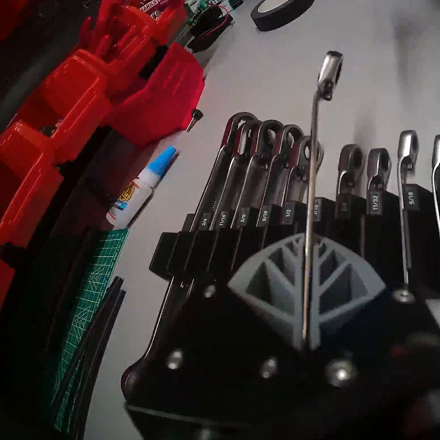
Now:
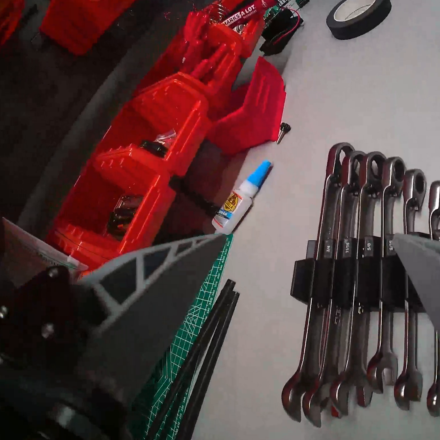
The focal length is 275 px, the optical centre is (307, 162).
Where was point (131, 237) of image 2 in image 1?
[8, 218]
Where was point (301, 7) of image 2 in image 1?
[234, 8]
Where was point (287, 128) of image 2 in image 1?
[199, 115]
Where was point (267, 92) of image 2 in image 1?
[179, 78]
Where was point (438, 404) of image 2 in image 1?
hidden
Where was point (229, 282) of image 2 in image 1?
[116, 280]
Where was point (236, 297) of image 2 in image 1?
[121, 296]
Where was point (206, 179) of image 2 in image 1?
[114, 175]
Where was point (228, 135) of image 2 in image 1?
[133, 122]
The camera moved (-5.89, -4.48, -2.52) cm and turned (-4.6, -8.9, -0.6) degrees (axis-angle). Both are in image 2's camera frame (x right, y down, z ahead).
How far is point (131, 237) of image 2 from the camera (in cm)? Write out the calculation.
Match in image 1: (8, 218)
Lens distortion: too large to triangulate
Depth by eye ≈ 25.4 cm
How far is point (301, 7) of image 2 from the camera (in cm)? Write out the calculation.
Match in image 1: (234, 8)
Lens distortion: too large to triangulate
Depth by eye ≈ 63.9 cm
